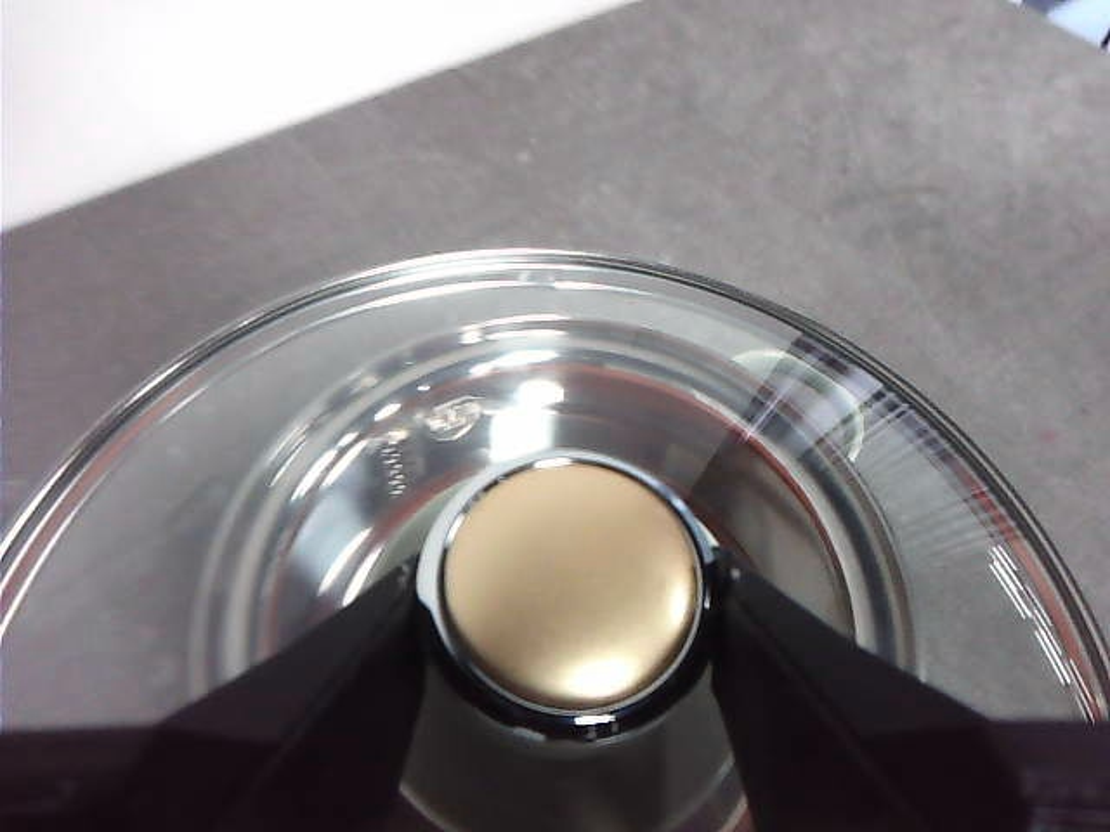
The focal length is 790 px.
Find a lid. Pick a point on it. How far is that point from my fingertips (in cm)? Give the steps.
Where the fingertips would meet: at (566, 575), depth ≈ 13.3 cm
Lid: at (375, 437), depth ≈ 19.7 cm
Forward = object depth - fingertip depth = 19.7 - 13.3 = 6.4 cm
Right of the fingertips ≈ -4.8 cm
Down from the fingertips ≈ -2.2 cm
Straight-line distance = √(forward² + right² + down²) = √(6.4² + (-4.8)² + (-2.2)²) = 8.3 cm
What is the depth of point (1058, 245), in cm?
59.4
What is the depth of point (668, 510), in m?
0.117
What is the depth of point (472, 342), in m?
0.206
